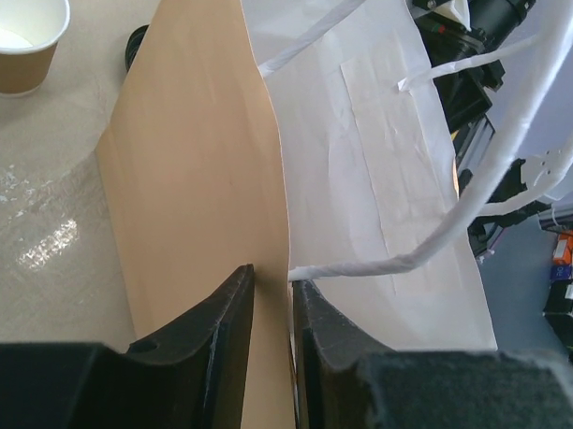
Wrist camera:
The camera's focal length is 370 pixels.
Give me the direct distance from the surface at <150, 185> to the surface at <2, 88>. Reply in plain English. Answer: Estimated: 17.3cm.
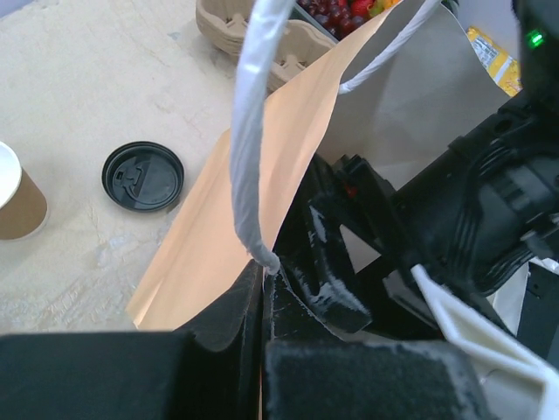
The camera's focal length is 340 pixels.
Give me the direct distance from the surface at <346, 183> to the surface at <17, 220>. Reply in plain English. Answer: Estimated: 33.7cm.
